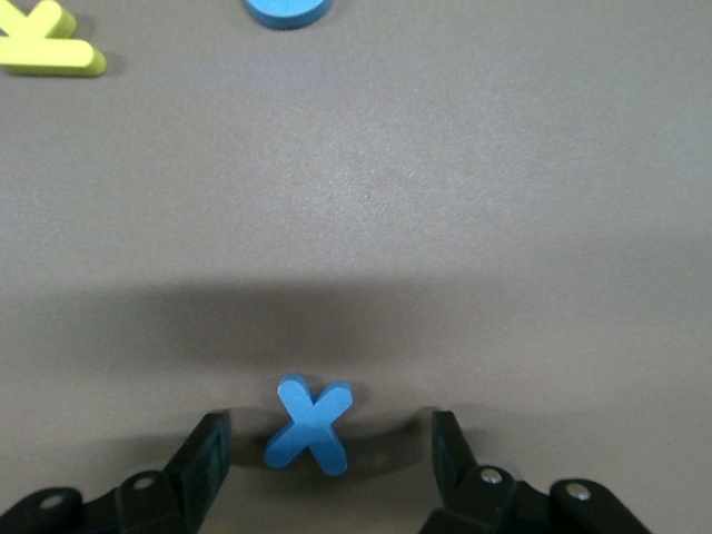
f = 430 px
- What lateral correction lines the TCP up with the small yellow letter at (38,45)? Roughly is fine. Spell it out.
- Left by nine centimetres.
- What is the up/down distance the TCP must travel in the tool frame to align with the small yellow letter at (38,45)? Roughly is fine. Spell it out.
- Up by thirteen centimetres.
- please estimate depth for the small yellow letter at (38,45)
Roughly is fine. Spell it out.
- Thirteen centimetres.
